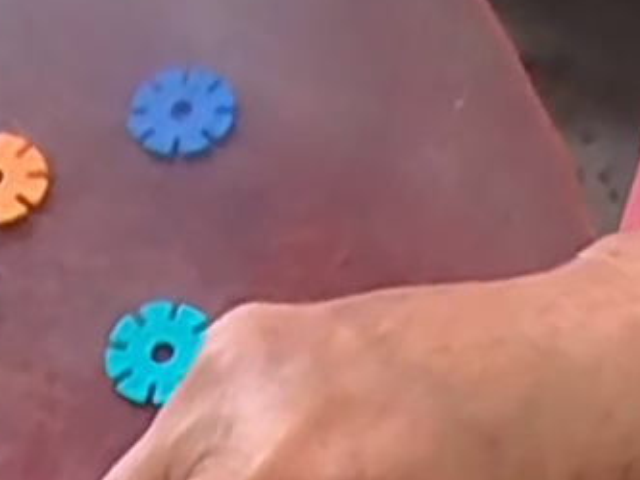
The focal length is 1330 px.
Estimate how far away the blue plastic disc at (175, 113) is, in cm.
41.1
